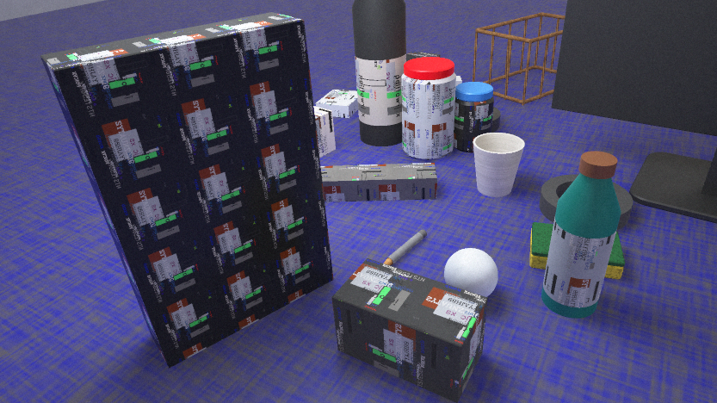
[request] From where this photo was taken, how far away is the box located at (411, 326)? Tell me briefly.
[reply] The box located at (411, 326) sits about 40.8 cm away.
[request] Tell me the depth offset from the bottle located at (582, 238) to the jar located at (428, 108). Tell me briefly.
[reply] My estimate is 31.5 cm.
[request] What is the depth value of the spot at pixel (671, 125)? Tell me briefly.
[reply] Looks like 67.3 cm.
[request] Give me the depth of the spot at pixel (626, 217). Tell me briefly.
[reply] That's 62.0 cm.
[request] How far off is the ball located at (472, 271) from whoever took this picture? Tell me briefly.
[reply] Estimated at 49.7 cm.
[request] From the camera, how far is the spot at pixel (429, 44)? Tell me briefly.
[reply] Roughly 147.3 cm from the viewpoint.
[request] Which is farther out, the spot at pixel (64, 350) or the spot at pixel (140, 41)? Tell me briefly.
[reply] That would be the spot at pixel (64, 350).
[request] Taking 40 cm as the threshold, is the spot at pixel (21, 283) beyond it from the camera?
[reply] Yep.
